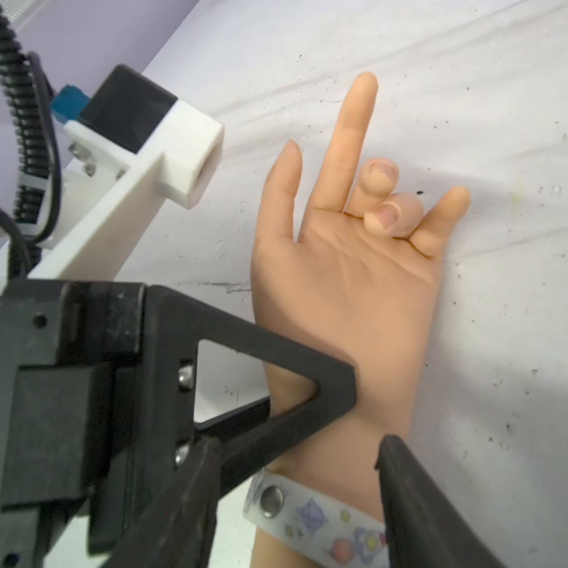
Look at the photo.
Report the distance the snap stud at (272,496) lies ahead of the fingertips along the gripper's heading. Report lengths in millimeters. I'd say 9 mm.
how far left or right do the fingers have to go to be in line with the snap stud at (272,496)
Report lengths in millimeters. 9 mm left, roughly.
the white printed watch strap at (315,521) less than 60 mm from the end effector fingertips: yes
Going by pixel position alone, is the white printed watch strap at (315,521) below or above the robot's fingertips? The white printed watch strap at (315,521) appears below the robot's fingertips in the frame.
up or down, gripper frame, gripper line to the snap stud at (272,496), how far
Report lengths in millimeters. About 33 mm down.
